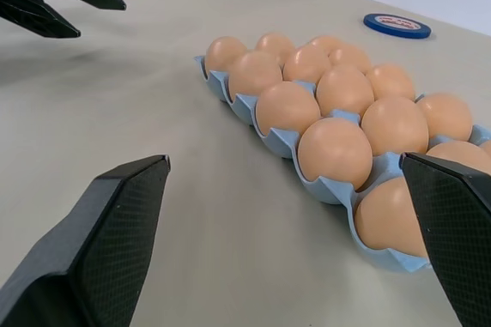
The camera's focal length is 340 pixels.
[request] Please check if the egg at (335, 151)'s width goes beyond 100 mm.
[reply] No.
